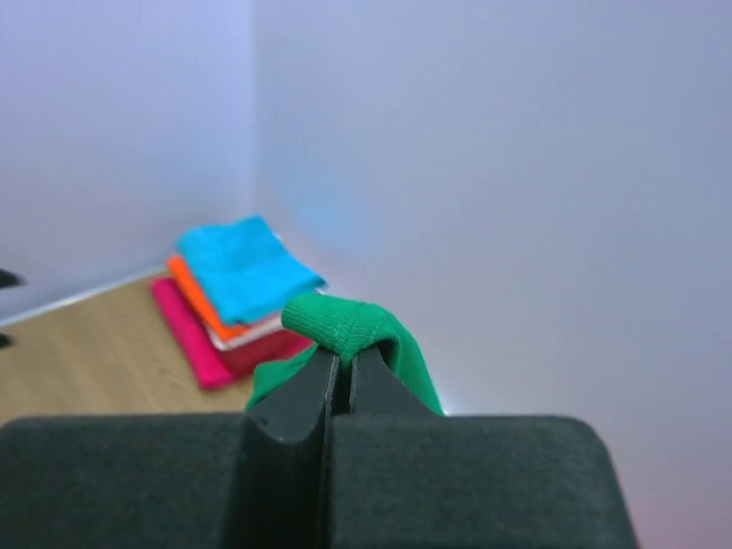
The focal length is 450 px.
Depth to pixel (148, 121), please.
Somewhere near 77.5 cm.
farther from camera: pixel (94, 214) or pixel (447, 199)?
Pixel (94, 214) sits farther back.
Camera-to-pixel (238, 296) range?
I'd say 76.5 cm.
Is it pixel (565, 477) or pixel (714, 96) that's closer to the camera?
Pixel (565, 477) is closest.
Pixel (36, 84) — depth?
Roughly 63.6 cm.
